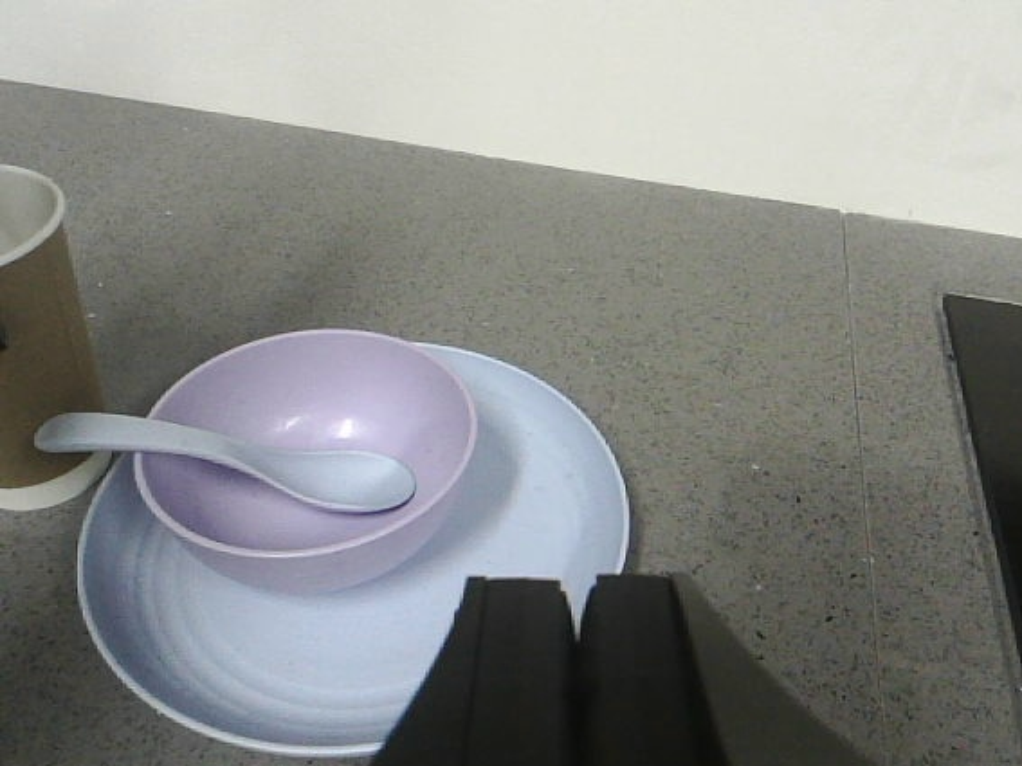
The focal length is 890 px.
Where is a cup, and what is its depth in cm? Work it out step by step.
Position in the image: (49, 377)
Edge pixels: (54, 184), (54, 503)
Apparent size = 503 − 184 = 319 px
Actual size ≈ 13.8 cm
Depth = focal length × actual size ÷ apparent size = 890 × 13.8 ÷ 319 = 38.5 cm
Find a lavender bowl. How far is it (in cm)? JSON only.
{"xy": [307, 388], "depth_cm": 41.3}
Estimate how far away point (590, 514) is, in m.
0.396
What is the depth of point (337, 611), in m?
0.355
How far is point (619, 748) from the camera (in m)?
0.082
